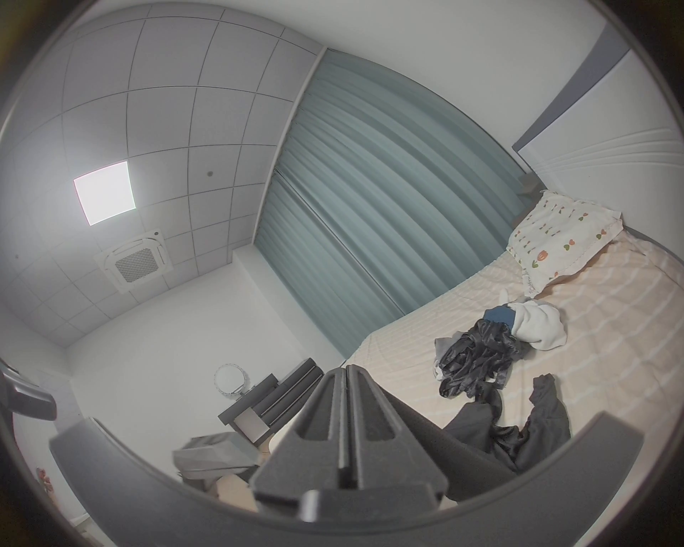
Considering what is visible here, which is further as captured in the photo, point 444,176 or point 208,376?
point 208,376

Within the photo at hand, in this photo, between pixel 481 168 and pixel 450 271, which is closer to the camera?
pixel 481 168

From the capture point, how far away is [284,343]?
311.2 centimetres

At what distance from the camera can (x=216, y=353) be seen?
2.49m

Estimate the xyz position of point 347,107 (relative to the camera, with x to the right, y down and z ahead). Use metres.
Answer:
(0.059, -1.639, 1.436)

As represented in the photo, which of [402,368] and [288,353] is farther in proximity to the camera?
[288,353]

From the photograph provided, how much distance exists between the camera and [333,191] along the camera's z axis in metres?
1.94

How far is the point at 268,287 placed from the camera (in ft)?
10.44

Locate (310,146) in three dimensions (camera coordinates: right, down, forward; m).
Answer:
(-0.361, -1.475, 1.870)

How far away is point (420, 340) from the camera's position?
979 millimetres

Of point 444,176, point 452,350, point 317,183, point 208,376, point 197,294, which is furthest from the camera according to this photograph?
point 197,294

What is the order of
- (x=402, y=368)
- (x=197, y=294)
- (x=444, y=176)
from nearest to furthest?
1. (x=402, y=368)
2. (x=444, y=176)
3. (x=197, y=294)

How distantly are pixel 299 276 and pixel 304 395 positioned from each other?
1.88 m

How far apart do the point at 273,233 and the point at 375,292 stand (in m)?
1.95

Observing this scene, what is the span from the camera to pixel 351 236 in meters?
2.05

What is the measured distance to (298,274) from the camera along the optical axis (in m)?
2.95

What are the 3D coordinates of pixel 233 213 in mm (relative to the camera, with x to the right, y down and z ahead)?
(-1648, -924, 2516)

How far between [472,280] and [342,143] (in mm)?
1718

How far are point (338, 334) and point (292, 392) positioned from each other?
3.839 feet

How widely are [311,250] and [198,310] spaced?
227.7 cm

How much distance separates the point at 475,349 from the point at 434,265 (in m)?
1.26

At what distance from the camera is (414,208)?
152.1cm

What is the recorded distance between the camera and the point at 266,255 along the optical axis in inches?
132.65
